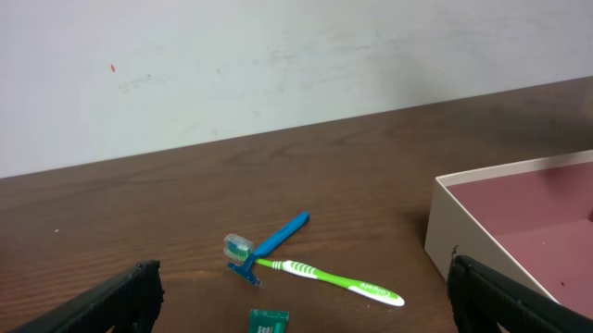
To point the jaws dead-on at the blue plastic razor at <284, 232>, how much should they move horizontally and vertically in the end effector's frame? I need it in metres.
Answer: 0.016 to the left, 0.148 down
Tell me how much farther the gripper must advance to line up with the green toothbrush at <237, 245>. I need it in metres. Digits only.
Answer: 0.179
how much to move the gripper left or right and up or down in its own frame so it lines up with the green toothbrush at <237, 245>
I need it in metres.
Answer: 0.065 to the left, 0.143 down
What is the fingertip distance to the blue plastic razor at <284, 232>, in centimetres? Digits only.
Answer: 25.5
